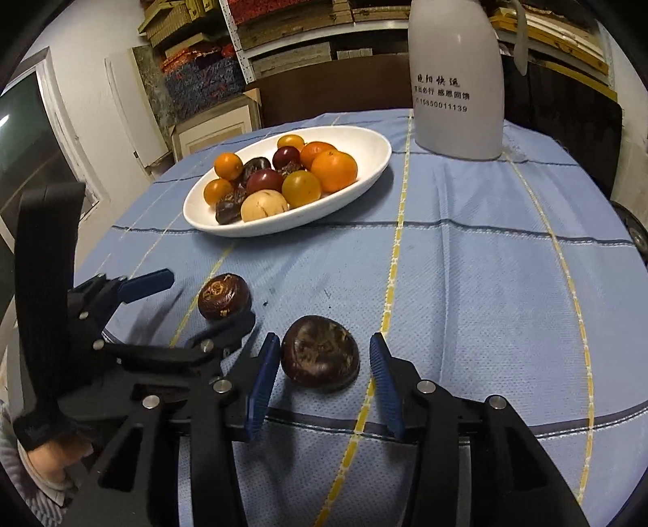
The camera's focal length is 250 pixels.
What's the distance to the point at column 417, row 227 from the camera position, in cm? Just the number. -> 19.9
Any idea how far the point at column 443, row 232 is from the point at column 346, row 271, in cm? Just the number. -> 8.7
What's farther from the viewpoint: the point at column 243, row 413 or the point at column 286, row 181? -> point at column 286, row 181
What depth does the camera see the point at column 250, row 115 at, in cm? Just the number. -> 97.1
Which lies at a shorter distance from the camera: the point at column 443, row 232 or the point at column 392, row 209? -> point at column 443, row 232
Give the depth of the point at column 346, row 271 relative to the camera. Report lengths in cm. Just the number. -> 18.4
Quick check: how far is the point at column 392, row 209 from the point at column 243, row 413, in cm? Just the number. -> 20.8
